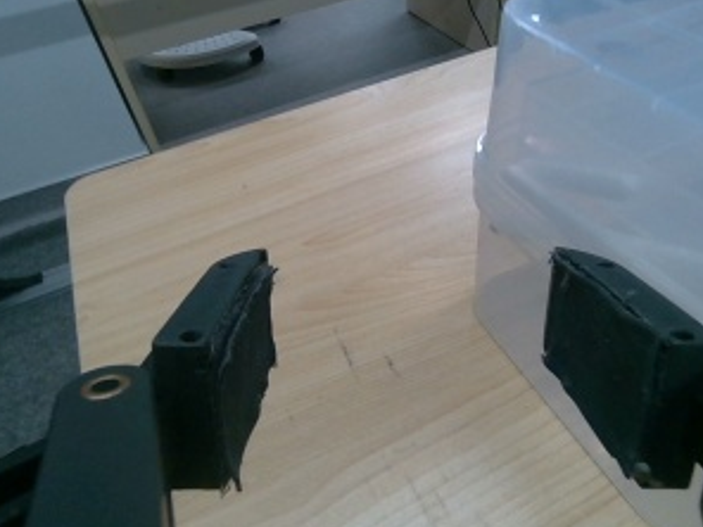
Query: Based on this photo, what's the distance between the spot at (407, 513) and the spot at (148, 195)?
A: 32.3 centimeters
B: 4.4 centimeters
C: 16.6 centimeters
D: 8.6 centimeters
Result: A
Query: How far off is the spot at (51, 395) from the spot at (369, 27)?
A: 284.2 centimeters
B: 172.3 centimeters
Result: B
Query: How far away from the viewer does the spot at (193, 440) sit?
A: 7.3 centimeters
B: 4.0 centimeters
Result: A
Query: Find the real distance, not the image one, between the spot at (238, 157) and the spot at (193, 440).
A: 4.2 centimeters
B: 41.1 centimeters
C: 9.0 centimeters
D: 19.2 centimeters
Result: B
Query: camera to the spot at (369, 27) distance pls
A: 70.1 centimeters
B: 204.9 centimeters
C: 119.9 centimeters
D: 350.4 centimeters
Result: B
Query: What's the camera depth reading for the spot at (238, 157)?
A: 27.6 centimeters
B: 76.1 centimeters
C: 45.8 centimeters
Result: C
